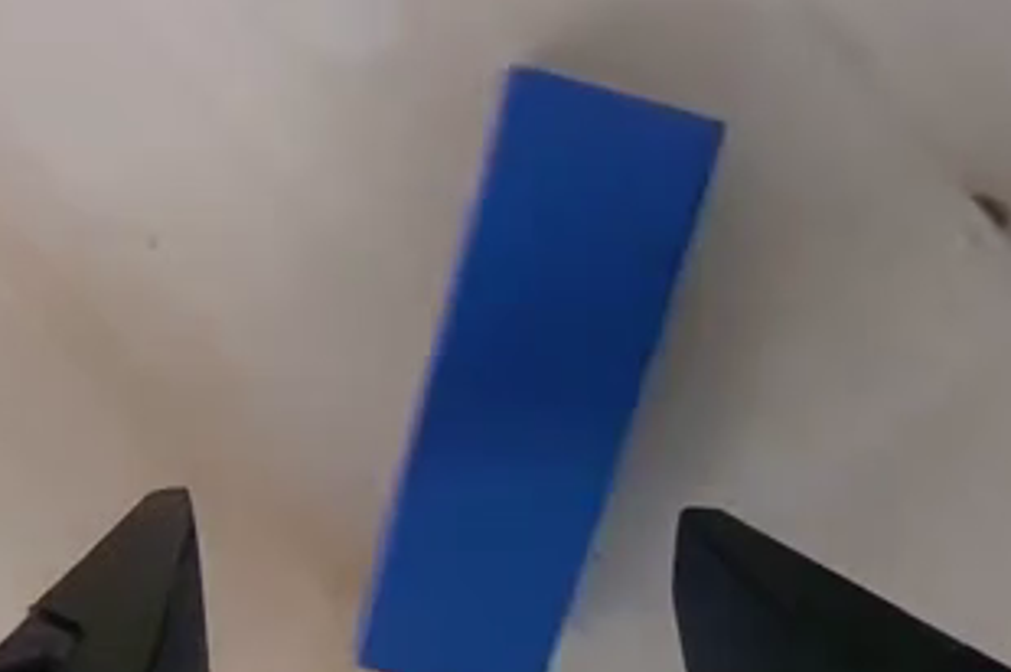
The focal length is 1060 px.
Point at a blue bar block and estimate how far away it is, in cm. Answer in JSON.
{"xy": [546, 386], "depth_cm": 11.9}
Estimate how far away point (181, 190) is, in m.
0.132
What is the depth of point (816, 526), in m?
0.141
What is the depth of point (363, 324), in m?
0.135
